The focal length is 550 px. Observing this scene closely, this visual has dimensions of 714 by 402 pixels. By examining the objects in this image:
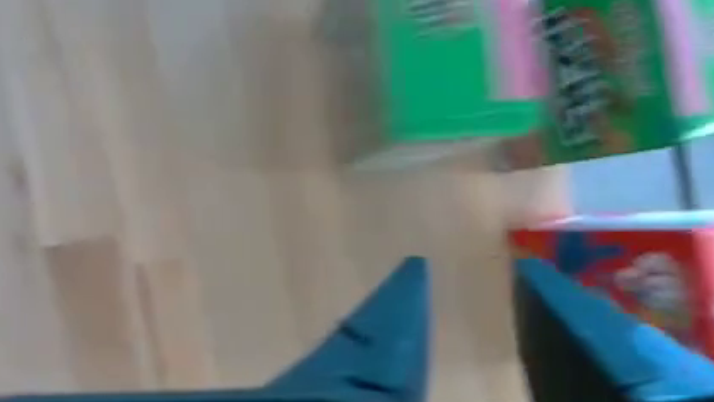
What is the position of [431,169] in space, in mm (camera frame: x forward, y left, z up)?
(271, -38, 16)

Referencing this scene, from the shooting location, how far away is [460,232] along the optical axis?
0.901 ft

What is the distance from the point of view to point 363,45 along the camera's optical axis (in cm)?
26.3

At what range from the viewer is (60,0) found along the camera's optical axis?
359mm

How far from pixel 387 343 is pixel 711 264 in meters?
0.152

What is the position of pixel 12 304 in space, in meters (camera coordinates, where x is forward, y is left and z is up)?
(0.345, 0.195, -0.059)

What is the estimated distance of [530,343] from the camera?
91 mm

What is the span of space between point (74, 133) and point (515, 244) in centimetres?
27.2

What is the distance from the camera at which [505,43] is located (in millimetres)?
166

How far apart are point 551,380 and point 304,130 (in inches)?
7.41

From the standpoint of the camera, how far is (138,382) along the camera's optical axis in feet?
1.191

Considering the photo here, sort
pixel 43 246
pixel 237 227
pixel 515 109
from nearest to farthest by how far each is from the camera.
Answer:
pixel 515 109, pixel 237 227, pixel 43 246

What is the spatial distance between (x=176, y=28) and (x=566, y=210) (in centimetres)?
21.2

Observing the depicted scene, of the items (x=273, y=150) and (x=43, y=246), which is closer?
(x=273, y=150)

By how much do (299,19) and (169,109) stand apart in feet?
0.228

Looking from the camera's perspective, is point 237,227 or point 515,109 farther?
point 237,227

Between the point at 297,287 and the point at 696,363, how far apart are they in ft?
0.651

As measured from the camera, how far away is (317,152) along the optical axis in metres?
0.254

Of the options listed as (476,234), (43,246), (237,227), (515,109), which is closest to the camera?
(515,109)

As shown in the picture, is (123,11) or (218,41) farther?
(123,11)

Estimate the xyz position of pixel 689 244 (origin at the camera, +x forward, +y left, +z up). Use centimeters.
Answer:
(17.6, -11.3, -1.5)

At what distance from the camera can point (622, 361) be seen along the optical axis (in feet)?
0.202

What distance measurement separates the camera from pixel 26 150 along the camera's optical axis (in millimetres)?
350
